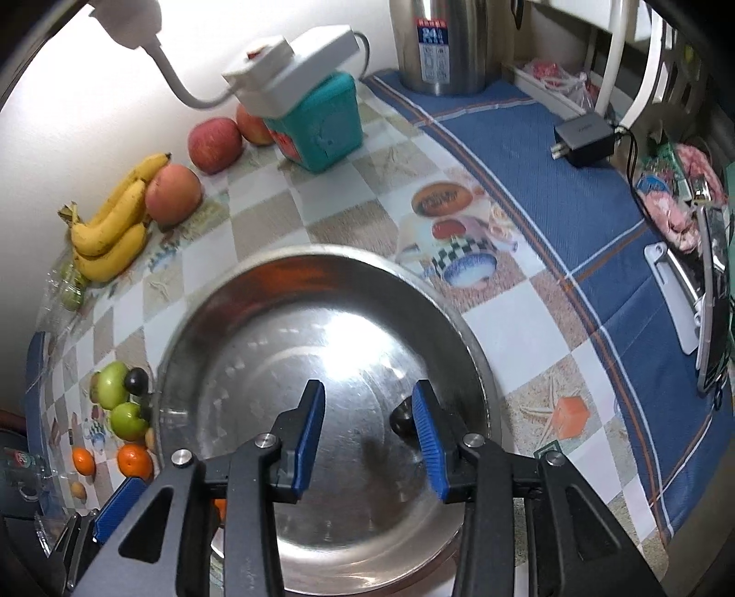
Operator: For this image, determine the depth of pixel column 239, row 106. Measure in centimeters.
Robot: roughly 25.0 centimeters
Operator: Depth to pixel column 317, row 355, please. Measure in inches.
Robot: roughly 7.5 inches
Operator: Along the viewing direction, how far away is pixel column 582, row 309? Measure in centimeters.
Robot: roughly 16.6 centimeters
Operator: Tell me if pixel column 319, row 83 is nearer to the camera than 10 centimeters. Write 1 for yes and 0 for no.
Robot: 0
